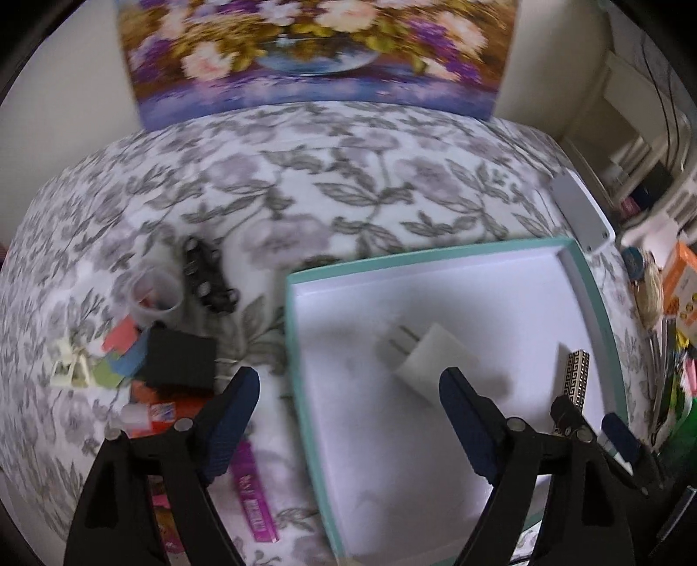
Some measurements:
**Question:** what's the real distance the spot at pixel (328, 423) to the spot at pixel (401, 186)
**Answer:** about 22.5 cm

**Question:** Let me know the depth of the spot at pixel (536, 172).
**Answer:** about 28.6 cm

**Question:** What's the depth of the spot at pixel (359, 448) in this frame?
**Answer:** about 16.1 cm

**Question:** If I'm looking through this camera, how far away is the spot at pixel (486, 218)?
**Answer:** about 24.3 cm

